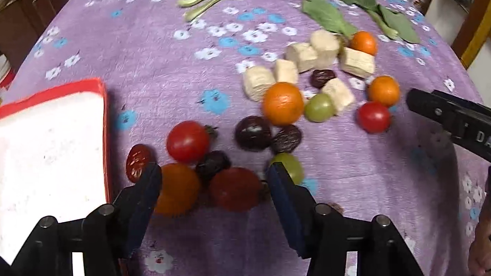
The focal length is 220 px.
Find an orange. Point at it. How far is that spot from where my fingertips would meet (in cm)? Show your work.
Where the fingertips would meet: at (213, 167), depth ≈ 13.1 cm
Orange: at (283, 103), depth ≈ 15.9 cm
Forward = object depth − fingertip depth = 15.9 − 13.1 = 2.8 cm
Right of the fingertips ≈ 5.2 cm
Down from the fingertips ≈ -4.0 cm
Distance = √(forward² + right² + down²) = √(2.8² + 5.2² + (-4.0)²) = 7.1 cm
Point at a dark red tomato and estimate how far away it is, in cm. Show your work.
Position in the image: (188, 138)
Edge pixels: (173, 158), (203, 125)
Span in the image = √((203 − 173)² + (158 − 125)²) = 45 px
Physical span ≈ 3.1 cm
Distance from the camera = focal length × physical span / span in the image = 220 × 3.1 / 45 = 15.2 cm
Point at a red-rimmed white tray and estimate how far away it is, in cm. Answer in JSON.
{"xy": [37, 157], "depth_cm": 16.0}
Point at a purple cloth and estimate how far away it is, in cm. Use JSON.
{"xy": [220, 272], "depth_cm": 11.7}
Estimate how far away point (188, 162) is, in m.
0.152
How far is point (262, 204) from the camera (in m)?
0.144
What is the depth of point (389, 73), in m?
0.209
